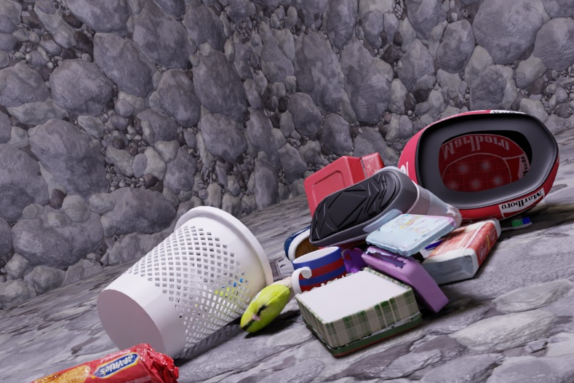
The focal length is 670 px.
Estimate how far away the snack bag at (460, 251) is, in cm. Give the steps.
Edge pixels: (425, 269), (499, 223)
Actual size across the line of sight ≈ 12.9 cm
Apparent size = √((499 - 425)² + (269 - 223)²) = 87 px
Depth = focal length × actual size / apparent size = 670 × 12.9 / 87 = 99.3 cm
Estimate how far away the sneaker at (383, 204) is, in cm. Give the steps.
Edge pixels: (309, 238), (459, 210)
Actual size across the line of sight ≈ 24.6 cm
Apparent size = √((459 - 309)² + (238 - 210)²) = 153 px
Depth = focal length × actual size / apparent size = 670 × 24.6 / 153 = 107.7 cm
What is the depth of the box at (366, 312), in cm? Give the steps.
Edge pixels: (309, 329), (412, 288)
Actual size across the line of sight ≈ 13.9 cm
Apparent size = √((412 - 309)² + (329 - 288)²) = 111 px
Depth = focal length × actual size / apparent size = 670 × 13.9 / 111 = 83.9 cm
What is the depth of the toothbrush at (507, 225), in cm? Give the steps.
Edge pixels: (426, 246), (531, 222)
Actual size across the line of sight ≈ 18.2 cm
Apparent size = √((531 - 426)² + (246 - 222)²) = 108 px
Depth = focal length × actual size / apparent size = 670 × 18.2 / 108 = 112.9 cm
